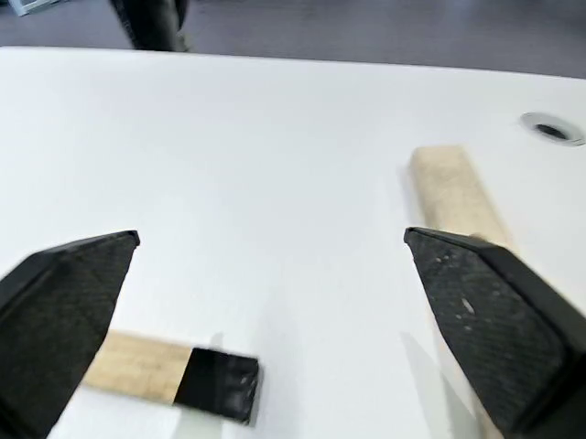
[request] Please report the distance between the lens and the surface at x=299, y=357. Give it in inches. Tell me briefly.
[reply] Around 5.4 inches.
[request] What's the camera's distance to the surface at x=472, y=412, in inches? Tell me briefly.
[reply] 4.8 inches.
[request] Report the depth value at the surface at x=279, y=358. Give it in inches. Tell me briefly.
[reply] Approximately 5.4 inches.
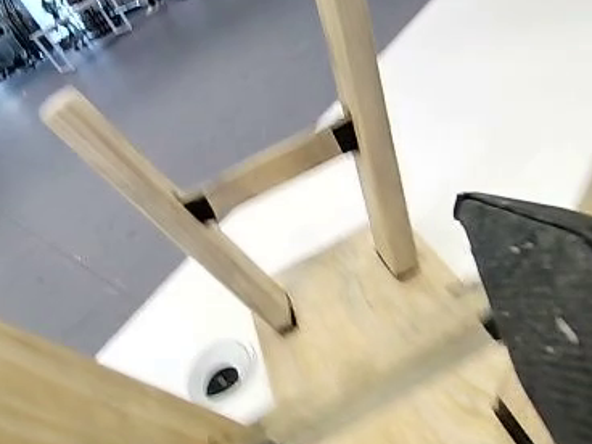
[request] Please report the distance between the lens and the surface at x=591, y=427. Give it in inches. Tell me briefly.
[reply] Around 2.6 inches.
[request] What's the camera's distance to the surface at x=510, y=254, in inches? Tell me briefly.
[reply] 3.2 inches.
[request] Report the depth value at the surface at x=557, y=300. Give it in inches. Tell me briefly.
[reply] Approximately 2.8 inches.
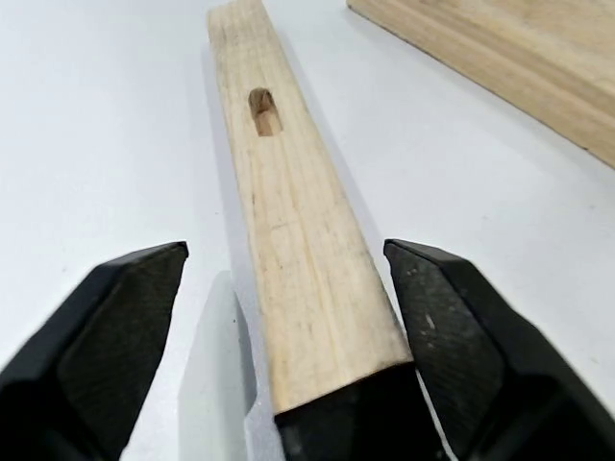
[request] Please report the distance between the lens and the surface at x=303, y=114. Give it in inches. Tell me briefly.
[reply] Around 5.0 inches.
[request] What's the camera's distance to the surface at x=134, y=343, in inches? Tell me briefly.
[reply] 2.7 inches.
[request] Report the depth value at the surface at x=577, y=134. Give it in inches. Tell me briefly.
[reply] Approximately 5.4 inches.
